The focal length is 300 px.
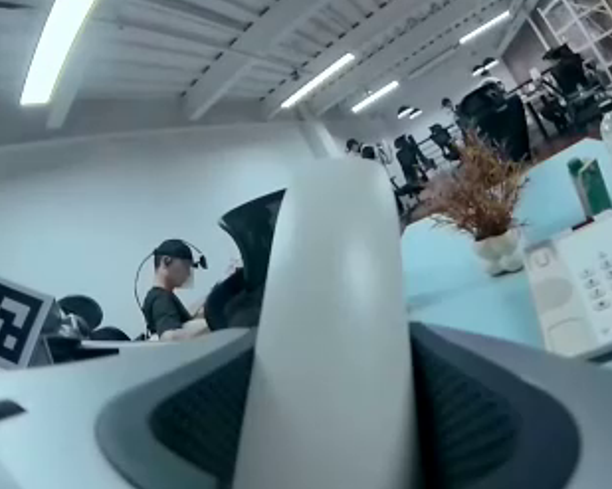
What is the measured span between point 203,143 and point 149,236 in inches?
52.64

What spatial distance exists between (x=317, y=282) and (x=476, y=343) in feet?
0.164

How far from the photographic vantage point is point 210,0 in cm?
202.9

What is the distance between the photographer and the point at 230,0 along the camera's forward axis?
211.9 cm

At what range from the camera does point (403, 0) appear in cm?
300.2

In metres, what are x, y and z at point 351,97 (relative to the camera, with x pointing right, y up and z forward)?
(0.724, 2.382, 4.443)

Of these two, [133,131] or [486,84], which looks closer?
[486,84]

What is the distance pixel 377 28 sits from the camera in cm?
330.8

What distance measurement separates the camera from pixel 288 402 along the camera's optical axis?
0.083 meters

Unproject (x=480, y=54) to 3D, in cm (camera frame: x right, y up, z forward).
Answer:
(272.1, 287.9, 355.2)

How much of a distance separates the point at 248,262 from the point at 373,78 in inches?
178.66

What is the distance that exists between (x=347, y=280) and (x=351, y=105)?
16.442 feet

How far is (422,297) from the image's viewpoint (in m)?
0.636

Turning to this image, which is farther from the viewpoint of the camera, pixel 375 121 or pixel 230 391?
pixel 375 121

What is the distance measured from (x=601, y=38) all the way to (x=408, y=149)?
138.05 inches

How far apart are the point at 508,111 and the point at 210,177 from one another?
2.956m

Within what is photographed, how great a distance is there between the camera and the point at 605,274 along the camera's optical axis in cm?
27.5

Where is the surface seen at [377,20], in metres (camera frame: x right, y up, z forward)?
(0.936, 3.023, 3.257)

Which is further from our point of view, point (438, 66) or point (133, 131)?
point (438, 66)

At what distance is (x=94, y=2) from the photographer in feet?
3.374

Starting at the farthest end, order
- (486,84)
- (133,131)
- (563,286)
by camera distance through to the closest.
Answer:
1. (133,131)
2. (486,84)
3. (563,286)

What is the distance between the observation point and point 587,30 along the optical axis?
248.6 cm

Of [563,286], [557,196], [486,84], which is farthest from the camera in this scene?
[486,84]
